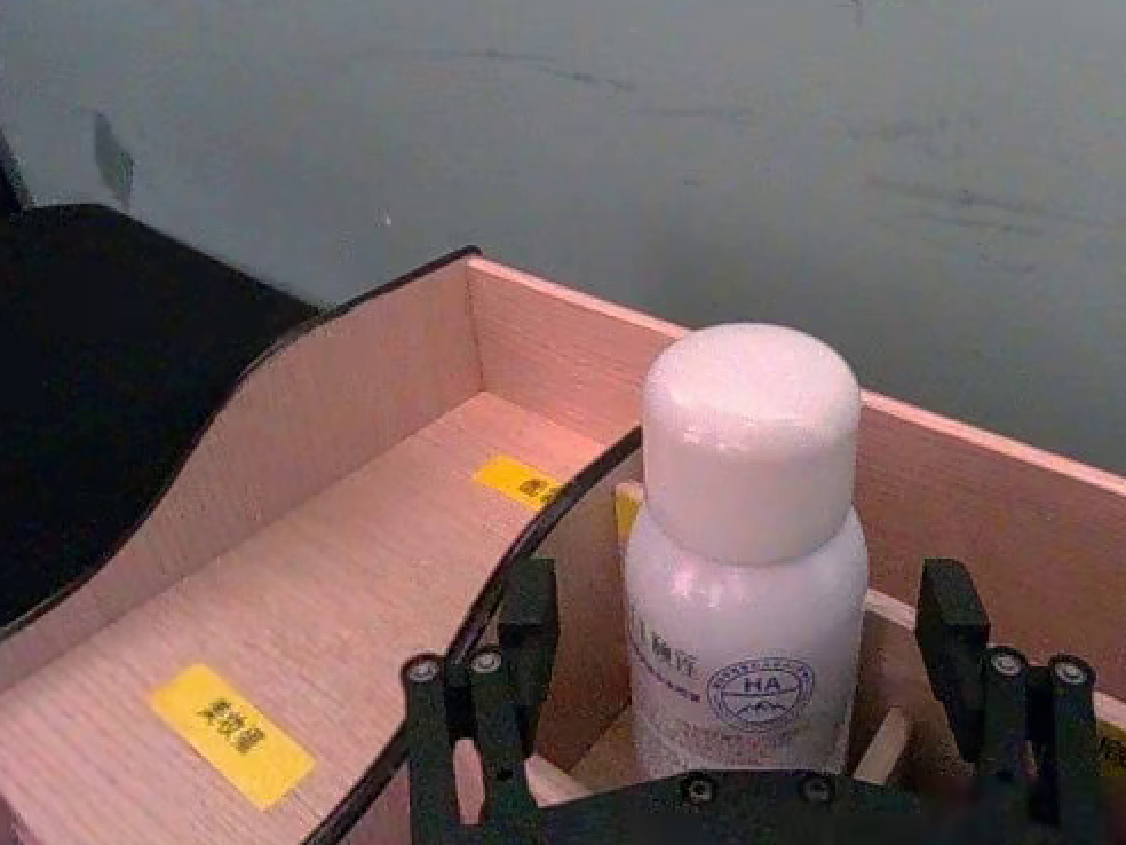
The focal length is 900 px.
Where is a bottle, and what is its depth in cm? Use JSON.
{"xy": [744, 550], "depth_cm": 14.2}
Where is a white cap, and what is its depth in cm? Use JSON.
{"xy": [751, 404], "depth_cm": 13.7}
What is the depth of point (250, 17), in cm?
48.7
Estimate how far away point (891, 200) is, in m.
0.301
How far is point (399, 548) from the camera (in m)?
0.262
